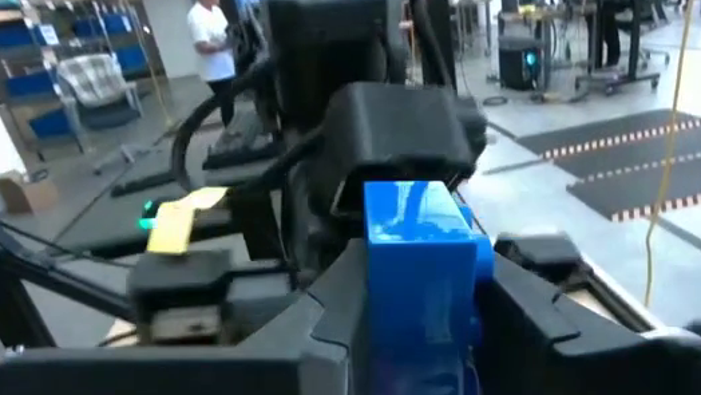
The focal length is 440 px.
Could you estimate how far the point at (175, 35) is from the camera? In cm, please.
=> approx. 521cm
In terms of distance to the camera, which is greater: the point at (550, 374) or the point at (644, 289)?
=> the point at (644, 289)
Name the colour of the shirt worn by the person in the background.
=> White
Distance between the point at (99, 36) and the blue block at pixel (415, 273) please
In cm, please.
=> approx. 602cm
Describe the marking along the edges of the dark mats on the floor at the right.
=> The mats have red and white striped edging.
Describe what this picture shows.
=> A robot gripper holds a glossy blue object in front of black robotic equipment, in a workshop-like room with shelves, floor mats and a person in the background.
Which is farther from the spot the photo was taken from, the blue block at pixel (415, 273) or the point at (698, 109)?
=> the point at (698, 109)
